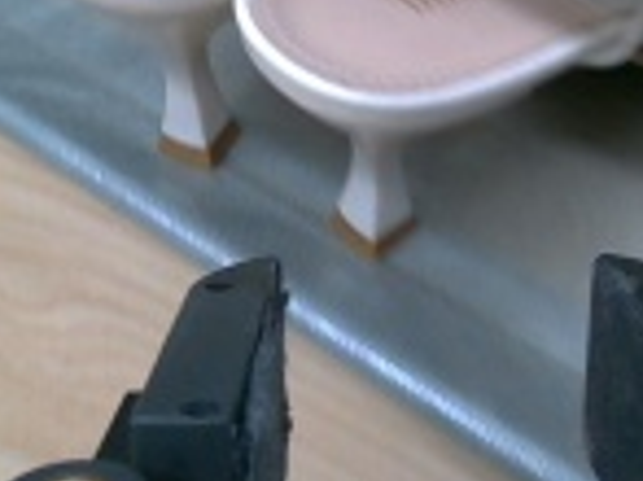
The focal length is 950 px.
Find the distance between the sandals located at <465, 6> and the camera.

I'd say 17.8 centimetres.

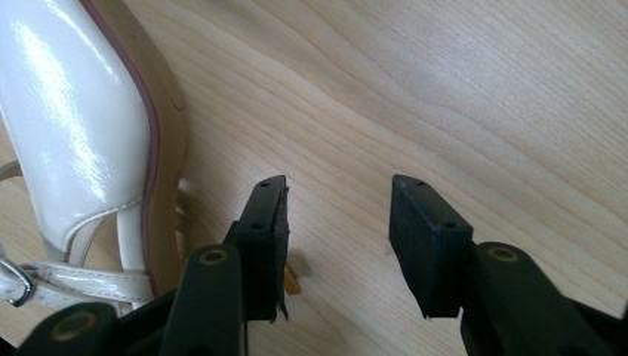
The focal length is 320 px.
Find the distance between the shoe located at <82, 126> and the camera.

I'd say 9.8 centimetres.

